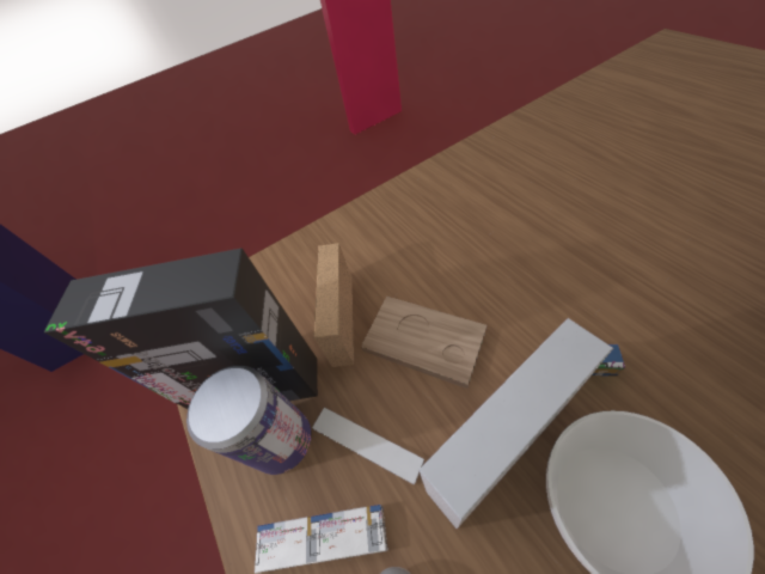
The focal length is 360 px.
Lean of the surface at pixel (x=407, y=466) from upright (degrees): 90
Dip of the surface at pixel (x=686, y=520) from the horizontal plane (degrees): 62
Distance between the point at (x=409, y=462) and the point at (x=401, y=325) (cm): 14.9
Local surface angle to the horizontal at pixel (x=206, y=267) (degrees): 0
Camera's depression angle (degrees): 53
